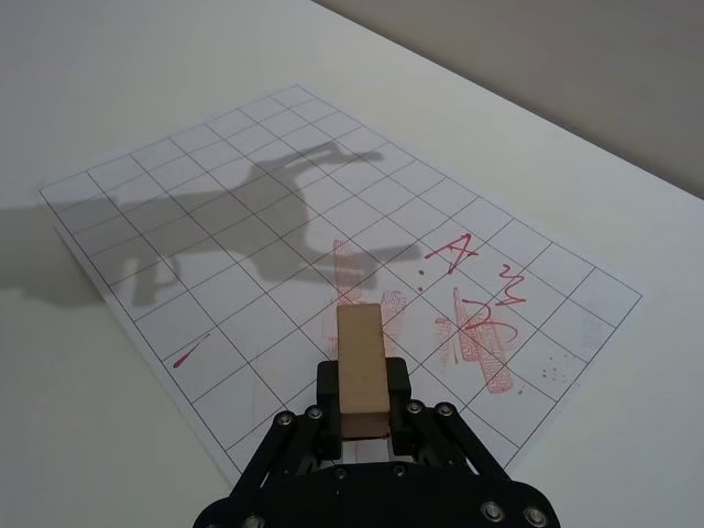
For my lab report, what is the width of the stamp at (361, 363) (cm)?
1.8 centimeters
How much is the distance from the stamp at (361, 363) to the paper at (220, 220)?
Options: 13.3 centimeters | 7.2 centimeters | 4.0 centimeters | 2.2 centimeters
13.3 centimeters
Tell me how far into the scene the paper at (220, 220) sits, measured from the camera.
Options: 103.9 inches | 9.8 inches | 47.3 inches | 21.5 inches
9.8 inches
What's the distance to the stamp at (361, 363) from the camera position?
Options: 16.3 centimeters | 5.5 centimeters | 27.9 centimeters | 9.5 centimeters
16.3 centimeters
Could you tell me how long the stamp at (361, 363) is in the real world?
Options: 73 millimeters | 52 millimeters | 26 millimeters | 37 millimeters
52 millimeters
